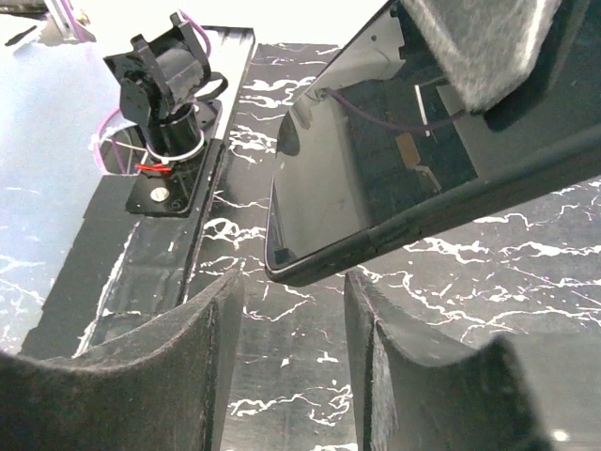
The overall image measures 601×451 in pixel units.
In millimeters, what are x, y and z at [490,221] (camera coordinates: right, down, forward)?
(198, -4, 416)

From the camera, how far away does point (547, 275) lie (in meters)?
0.37

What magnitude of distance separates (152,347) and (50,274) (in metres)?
0.38

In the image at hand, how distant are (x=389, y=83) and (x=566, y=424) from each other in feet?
0.31

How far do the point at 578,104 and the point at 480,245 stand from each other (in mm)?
363

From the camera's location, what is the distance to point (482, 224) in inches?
16.27

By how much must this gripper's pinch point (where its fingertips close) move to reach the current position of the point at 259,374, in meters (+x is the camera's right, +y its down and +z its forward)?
(-0.030, 0.101, 0.178)

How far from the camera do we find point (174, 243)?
0.41m

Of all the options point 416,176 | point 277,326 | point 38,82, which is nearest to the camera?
point 416,176

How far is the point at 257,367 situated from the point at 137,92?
0.27 meters

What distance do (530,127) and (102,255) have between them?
411 mm

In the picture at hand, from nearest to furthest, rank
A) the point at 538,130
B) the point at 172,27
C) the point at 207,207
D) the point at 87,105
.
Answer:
the point at 538,130, the point at 172,27, the point at 207,207, the point at 87,105

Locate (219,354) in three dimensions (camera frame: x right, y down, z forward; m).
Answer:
(-0.021, 0.033, 0.106)

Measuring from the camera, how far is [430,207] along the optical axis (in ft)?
0.27

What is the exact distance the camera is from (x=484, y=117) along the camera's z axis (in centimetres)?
7.7

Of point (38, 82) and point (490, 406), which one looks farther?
point (38, 82)

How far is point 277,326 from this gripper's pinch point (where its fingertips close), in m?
0.21

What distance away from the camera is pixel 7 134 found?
0.53 meters

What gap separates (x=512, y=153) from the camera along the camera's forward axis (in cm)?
6.9

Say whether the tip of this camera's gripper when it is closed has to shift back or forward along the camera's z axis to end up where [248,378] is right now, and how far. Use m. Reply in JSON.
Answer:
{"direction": "forward", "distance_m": 0.176}

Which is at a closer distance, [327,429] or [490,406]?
[490,406]

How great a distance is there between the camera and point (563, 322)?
1.129 ft

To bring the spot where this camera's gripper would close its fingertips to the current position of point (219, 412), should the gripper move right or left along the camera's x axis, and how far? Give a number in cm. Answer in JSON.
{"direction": "left", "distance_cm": 1.9}

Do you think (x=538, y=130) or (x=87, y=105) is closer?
(x=538, y=130)

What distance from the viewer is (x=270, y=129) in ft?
1.69

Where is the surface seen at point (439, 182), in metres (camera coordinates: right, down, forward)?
(0.028, -0.009, 0.082)
